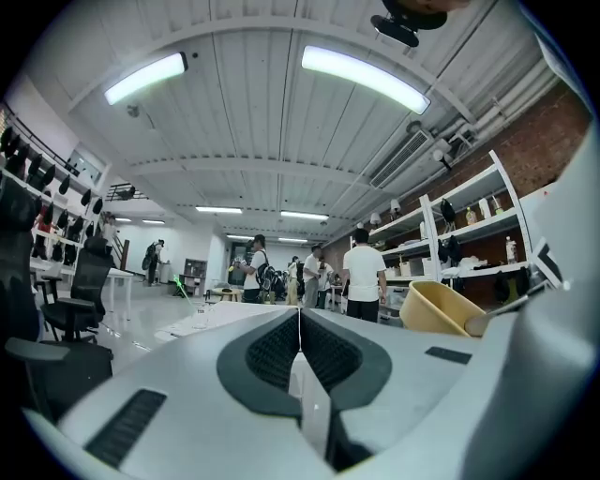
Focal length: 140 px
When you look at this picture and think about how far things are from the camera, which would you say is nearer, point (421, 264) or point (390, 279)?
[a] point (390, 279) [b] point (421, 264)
[b] point (421, 264)

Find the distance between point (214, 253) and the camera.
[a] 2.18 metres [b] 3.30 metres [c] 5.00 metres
[c] 5.00 metres

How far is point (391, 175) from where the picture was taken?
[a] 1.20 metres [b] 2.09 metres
[b] 2.09 metres

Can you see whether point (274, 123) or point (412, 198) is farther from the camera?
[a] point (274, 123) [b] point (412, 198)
[b] point (412, 198)

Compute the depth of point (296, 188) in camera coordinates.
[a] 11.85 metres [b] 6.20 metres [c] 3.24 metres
[c] 3.24 metres

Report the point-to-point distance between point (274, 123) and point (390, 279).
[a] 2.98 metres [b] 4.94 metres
[a] 2.98 metres

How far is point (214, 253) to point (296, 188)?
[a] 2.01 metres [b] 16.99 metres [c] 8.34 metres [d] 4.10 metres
[d] 4.10 metres

